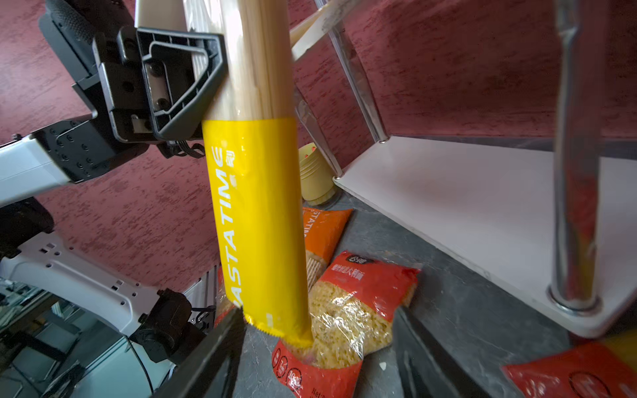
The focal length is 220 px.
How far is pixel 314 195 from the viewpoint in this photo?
61.7 cm

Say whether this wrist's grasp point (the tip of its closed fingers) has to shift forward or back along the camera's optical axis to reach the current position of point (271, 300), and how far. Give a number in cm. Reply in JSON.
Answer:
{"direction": "forward", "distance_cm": 5.6}

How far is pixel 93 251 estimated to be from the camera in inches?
23.99

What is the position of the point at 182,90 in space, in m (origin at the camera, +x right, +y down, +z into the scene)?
(-0.091, -0.066, 0.154)

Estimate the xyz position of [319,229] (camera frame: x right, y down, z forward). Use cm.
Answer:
(1.2, 7.5, 49.4)

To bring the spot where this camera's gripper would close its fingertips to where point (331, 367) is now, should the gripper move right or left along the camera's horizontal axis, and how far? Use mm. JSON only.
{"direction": "right", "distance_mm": 21}

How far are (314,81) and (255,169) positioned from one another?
0.703m

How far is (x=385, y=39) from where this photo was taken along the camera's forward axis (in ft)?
1.978

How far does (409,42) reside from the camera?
1.807ft

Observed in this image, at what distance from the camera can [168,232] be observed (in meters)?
0.672

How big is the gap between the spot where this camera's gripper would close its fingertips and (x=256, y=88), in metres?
0.110

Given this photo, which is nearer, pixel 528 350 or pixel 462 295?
pixel 528 350

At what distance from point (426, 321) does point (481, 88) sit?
464 mm

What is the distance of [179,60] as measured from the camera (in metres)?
0.150

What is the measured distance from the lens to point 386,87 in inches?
27.94

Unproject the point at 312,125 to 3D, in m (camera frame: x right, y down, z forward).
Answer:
(-0.005, -0.151, 0.535)

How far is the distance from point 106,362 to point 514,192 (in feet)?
3.390

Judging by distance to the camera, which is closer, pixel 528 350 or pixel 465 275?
pixel 528 350

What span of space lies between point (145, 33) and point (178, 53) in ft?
0.073

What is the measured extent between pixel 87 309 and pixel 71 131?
11.07 inches

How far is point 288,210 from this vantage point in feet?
0.455

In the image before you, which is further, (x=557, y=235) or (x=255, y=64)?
(x=557, y=235)

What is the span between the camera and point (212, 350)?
70 mm

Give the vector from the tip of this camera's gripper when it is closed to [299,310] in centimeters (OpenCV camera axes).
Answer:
(-1.0, 2.7, 6.3)

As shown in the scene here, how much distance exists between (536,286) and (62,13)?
47.1cm

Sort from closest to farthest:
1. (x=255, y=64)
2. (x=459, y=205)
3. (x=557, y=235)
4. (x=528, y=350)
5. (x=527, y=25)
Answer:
(x=255, y=64) → (x=557, y=235) → (x=528, y=350) → (x=459, y=205) → (x=527, y=25)

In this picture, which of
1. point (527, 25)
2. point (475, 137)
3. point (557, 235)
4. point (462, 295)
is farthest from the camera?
point (475, 137)
